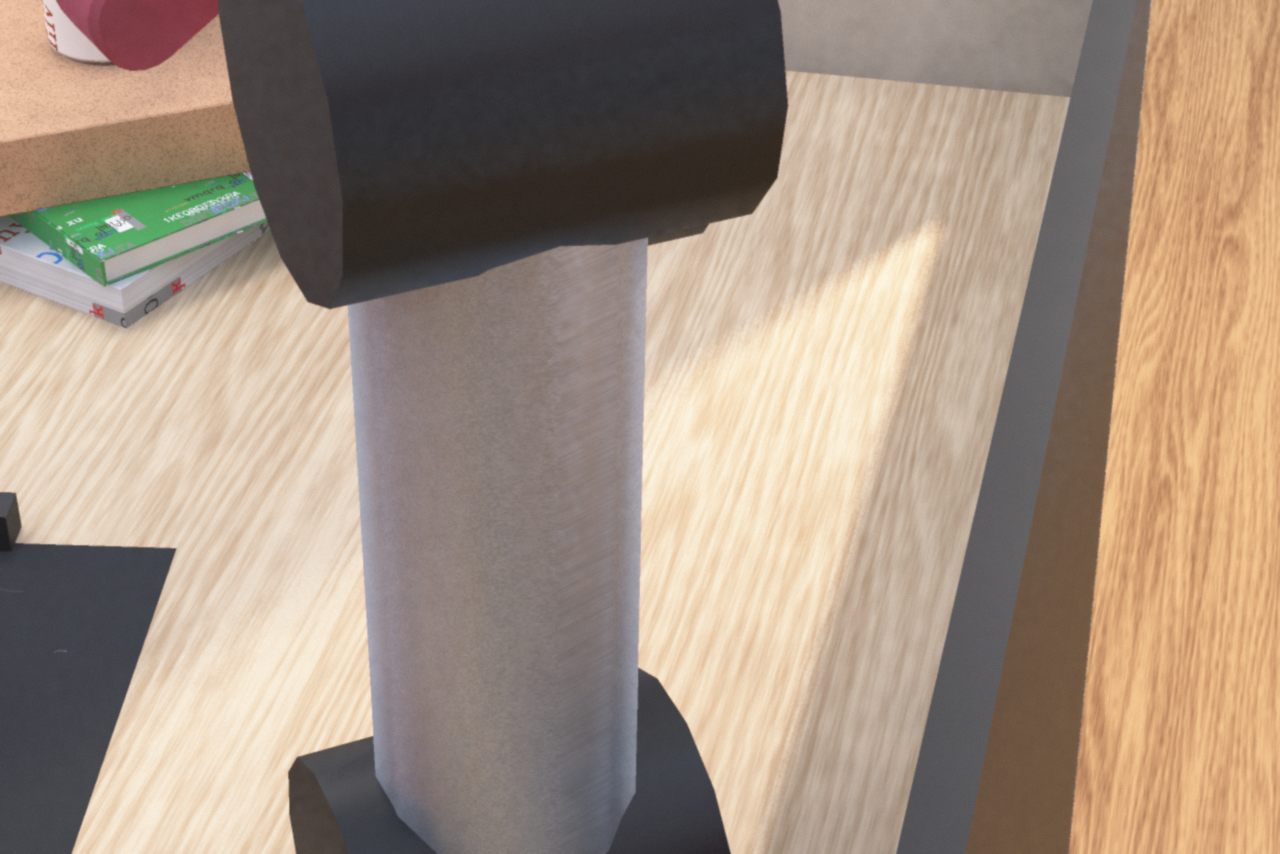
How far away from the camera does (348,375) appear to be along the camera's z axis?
1.29 metres

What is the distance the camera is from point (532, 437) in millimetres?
722

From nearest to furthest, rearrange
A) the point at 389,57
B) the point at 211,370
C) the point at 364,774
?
the point at 389,57, the point at 364,774, the point at 211,370

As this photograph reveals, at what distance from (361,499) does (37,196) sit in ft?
2.04

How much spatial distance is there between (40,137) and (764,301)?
351 mm

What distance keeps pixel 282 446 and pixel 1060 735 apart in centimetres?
45.2

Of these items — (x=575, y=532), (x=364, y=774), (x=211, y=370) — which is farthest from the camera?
(x=211, y=370)

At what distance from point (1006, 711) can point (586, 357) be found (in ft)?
0.98

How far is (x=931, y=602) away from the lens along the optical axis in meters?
1.14

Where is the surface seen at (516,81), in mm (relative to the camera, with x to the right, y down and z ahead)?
(-28, -79, 644)

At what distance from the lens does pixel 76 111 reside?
1.34 metres

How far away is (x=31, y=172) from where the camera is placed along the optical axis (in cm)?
133.1

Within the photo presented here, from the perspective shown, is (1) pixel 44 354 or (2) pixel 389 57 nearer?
(2) pixel 389 57

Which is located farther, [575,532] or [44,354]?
[44,354]

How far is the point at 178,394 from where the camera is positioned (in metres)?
1.28

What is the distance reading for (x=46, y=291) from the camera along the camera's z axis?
134.3 centimetres

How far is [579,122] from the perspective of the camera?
0.65 metres

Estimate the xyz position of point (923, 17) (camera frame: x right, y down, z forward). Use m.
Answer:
(0.151, -0.218, 1.496)

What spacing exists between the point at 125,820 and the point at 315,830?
202mm

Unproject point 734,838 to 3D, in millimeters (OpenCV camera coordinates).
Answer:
(35, 151, 1028)

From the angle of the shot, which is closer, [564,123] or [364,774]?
[564,123]

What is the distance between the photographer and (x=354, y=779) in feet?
2.75

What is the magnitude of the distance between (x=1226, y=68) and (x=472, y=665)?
8.330ft
